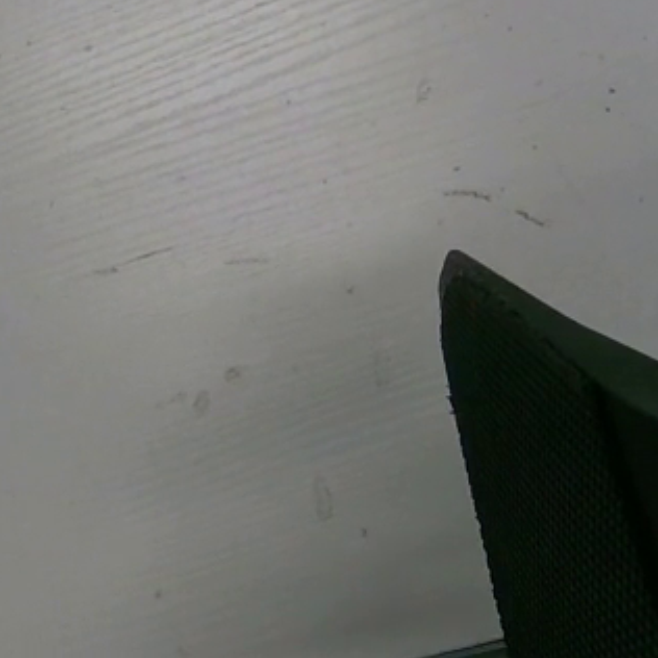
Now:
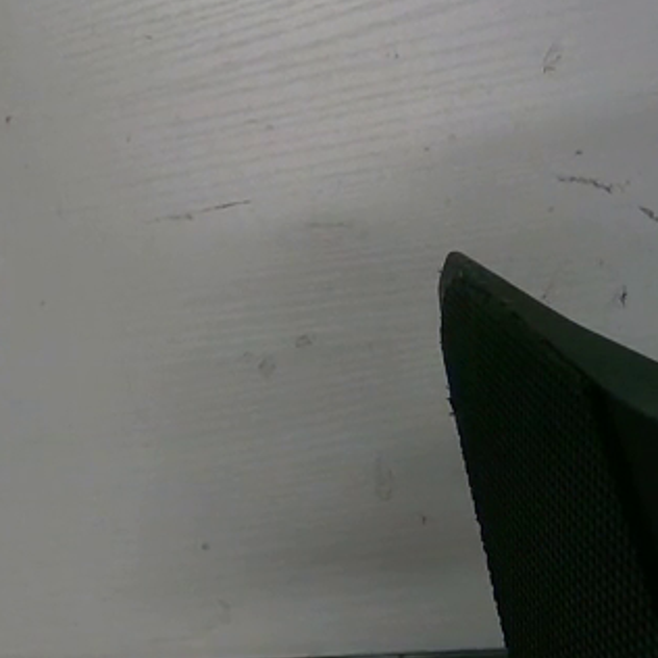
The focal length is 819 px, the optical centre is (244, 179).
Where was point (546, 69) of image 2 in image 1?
[419, 100]
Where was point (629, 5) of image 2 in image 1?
[481, 38]
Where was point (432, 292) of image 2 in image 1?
[345, 311]
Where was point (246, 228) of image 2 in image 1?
[169, 273]
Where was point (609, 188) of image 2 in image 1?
[487, 197]
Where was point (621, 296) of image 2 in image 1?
hidden
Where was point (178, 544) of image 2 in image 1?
[131, 596]
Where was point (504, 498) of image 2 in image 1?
on the gripper
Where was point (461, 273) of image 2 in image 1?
on the gripper
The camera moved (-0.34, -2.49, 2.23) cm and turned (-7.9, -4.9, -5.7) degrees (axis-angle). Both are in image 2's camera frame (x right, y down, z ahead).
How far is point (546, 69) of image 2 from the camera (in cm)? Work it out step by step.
Same point in image 1: (419, 100)
Lens distortion: small
Corrected for the turn = (419, 100) rotated by (7.9, 4.9, 5.7) degrees = (512, 3)
Disparity in y = 3 − 69 = -66 px
Pixels from centre = 3 − 179 = -176 px
Depth = (focal length × move down − pixels from centre × move ahead) ÷ disparity = (819 × (-2.49) − (-176) × 2.23) ÷ (-66) = (-2039.31 − (-392.48)) ÷ (-66) = -1646.83 ÷ (-66) = 25.0 cm
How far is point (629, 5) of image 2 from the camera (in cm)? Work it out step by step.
Same point in image 1: (481, 38)
Lens distortion: small
Corrected for the turn = (481, 38) rotated by (7.9, 4.9, 5.7) degrees = (588, -58)
Disparity in y = -58 − 5 = -63 px
Pixels from centre = -58 − 179 = -237 px
Depth = (focal length × move down − pixels from centre × move ahead) ÷ disparity = (819 × (-2.49) − (-237) × 2.23) ÷ (-63) = (-2039.31 − (-528.51)) ÷ (-63) = -1510.8 ÷ (-63) = 24.0 cm
